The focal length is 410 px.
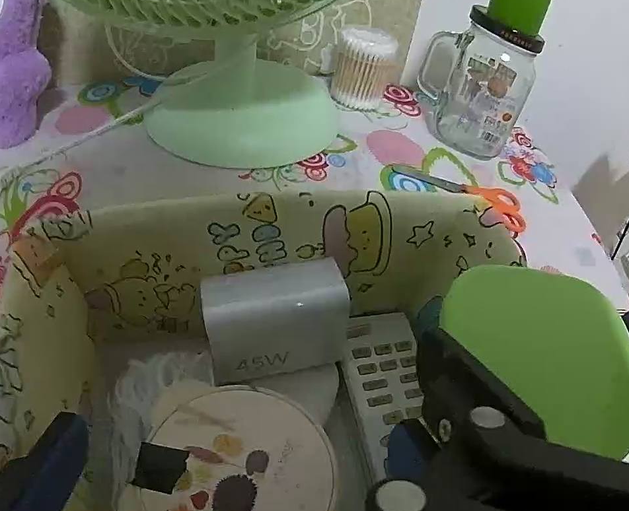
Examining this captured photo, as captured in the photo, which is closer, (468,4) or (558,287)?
(558,287)

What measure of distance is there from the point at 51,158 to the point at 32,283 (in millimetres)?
233

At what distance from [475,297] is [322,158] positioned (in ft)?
0.756

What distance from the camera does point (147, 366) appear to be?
0.167 m

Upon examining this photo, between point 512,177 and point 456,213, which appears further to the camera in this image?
point 512,177

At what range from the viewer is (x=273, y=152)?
0.313m

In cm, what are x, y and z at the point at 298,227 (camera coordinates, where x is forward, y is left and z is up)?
(15.8, 0.6, 1.1)

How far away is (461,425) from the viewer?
0.070 m

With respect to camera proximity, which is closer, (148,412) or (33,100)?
(148,412)

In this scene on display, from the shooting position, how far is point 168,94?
327 millimetres

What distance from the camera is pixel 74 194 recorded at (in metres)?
0.264

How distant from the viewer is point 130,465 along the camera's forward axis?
0.143 m

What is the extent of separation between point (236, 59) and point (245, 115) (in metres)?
0.048

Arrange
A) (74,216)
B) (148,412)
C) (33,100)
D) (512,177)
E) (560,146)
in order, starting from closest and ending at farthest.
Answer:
1. (74,216)
2. (148,412)
3. (33,100)
4. (512,177)
5. (560,146)

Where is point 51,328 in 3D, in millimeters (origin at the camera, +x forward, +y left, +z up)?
(122, 94, -25)

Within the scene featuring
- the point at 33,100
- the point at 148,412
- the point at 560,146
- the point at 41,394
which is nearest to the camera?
the point at 41,394

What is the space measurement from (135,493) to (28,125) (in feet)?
1.118

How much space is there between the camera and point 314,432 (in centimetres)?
13.8

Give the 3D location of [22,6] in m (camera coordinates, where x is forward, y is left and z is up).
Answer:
(0.231, 0.229, 0.227)

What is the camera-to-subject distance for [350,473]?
16.7 centimetres

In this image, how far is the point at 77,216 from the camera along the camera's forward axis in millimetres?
125

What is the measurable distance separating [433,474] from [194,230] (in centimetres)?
11.4

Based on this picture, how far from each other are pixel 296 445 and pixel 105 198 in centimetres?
22.5
